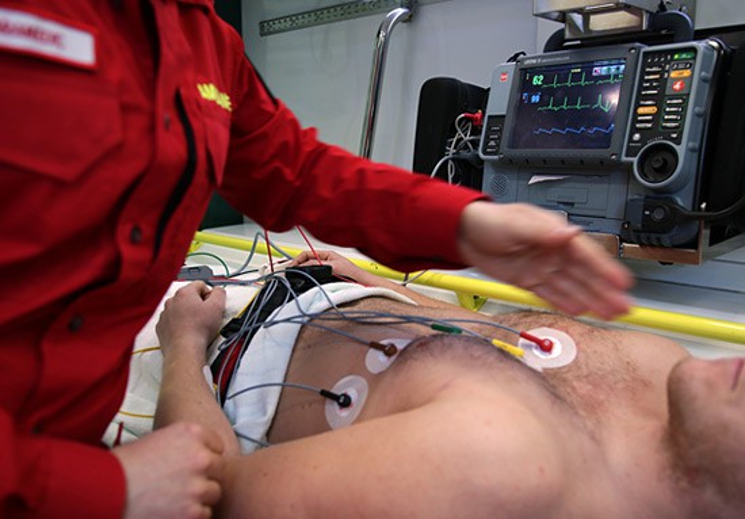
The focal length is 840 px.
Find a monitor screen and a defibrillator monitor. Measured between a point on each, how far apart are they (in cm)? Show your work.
Monitor screen: at (566, 106), depth ~ 126.7 cm
Defibrillator monitor: at (604, 136), depth ~ 122.1 cm
Gap in the image plane ~ 6.8 cm
Depth gap = 126.7 - 122.1 = 4.6 cm
Distance = sqrt(gap in the image plane**2 + depth gap**2) = sqrt(6.8**2 + 4.6**2) = 8.2 cm
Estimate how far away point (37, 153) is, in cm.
64.9
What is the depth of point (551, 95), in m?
1.29
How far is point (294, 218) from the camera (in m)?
0.93
